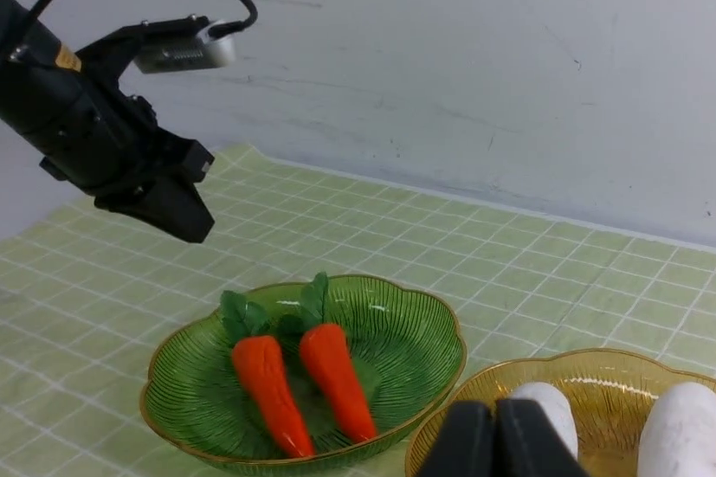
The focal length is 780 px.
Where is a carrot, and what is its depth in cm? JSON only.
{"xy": [323, 345], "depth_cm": 63.8}
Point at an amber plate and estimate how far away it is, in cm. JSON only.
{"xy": [611, 382], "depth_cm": 58.8}
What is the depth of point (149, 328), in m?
0.74
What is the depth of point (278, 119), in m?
1.09
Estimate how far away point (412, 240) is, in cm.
88.5
